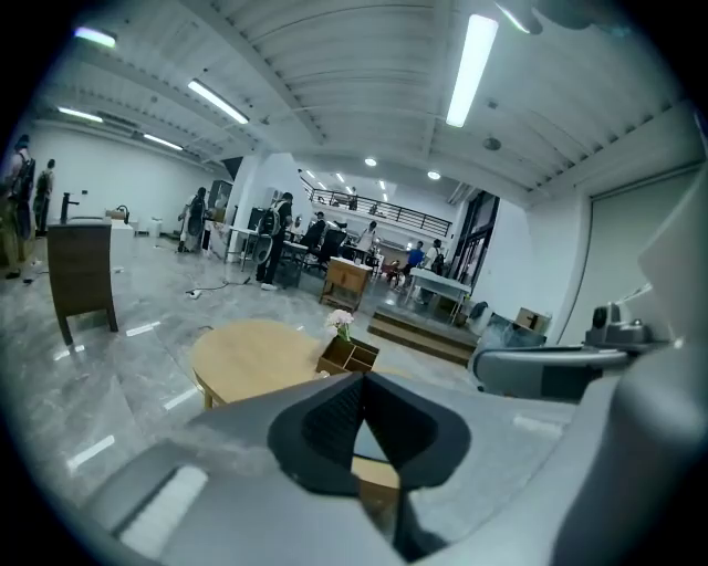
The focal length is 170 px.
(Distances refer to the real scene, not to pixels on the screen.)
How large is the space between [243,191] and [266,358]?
398.3cm

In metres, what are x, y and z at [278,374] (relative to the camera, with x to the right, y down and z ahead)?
(-0.272, 0.298, 0.500)

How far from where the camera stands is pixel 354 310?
2.60 metres

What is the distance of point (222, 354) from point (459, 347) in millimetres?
2562

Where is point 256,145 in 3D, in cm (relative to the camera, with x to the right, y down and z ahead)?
(-226.2, -314.8, 269.5)

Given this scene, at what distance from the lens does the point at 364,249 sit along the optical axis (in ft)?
12.81

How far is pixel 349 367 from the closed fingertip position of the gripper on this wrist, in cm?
52.0

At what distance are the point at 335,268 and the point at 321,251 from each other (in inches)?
44.37

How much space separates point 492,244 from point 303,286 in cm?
389.5

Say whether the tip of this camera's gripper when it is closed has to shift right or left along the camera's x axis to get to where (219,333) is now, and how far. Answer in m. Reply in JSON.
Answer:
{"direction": "left", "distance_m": 0.576}

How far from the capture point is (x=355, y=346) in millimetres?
611

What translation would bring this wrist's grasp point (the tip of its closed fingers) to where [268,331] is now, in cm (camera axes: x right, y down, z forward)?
(-42.3, 15.1, 59.4)

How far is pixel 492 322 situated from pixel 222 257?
4824 millimetres

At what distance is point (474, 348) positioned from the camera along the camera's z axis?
2.03 metres

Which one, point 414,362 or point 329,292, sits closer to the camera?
point 414,362

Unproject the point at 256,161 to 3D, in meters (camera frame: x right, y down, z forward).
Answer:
(-2.222, -2.729, 2.798)

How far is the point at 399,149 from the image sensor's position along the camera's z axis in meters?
2.10

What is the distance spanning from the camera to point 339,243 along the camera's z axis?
3.33 meters

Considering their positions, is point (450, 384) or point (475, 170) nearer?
point (450, 384)

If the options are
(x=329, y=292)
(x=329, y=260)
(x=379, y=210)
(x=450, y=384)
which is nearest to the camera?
(x=450, y=384)

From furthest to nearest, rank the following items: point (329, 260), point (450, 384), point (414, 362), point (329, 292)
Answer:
point (329, 260), point (329, 292), point (414, 362), point (450, 384)

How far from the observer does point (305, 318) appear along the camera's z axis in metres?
1.92

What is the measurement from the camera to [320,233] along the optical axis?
3379mm

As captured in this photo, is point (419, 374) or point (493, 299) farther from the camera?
point (493, 299)

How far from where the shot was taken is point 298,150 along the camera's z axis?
103.11 inches

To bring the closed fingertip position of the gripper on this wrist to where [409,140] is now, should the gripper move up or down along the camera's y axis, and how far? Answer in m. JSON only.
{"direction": "up", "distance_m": 2.196}

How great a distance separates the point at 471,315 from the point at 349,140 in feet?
11.62
